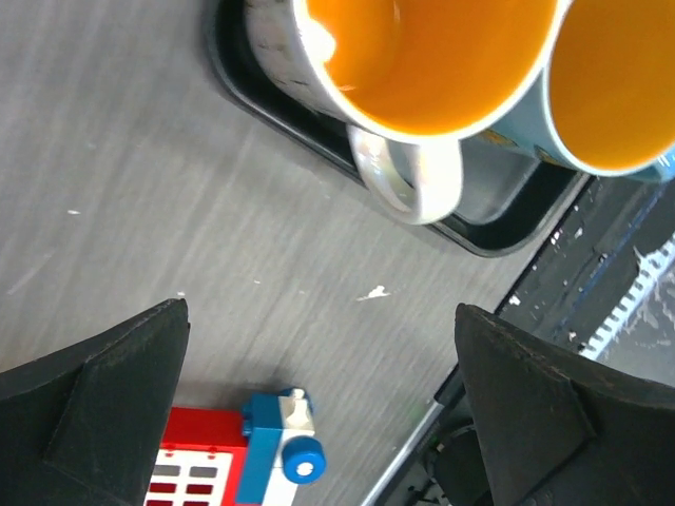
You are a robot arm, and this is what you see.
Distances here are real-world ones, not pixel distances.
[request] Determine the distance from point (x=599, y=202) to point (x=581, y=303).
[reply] My estimate is 0.085 m.
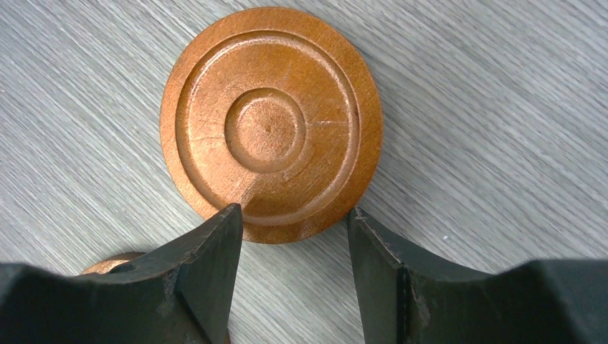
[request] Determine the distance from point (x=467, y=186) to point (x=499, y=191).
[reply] My estimate is 0.013 m.
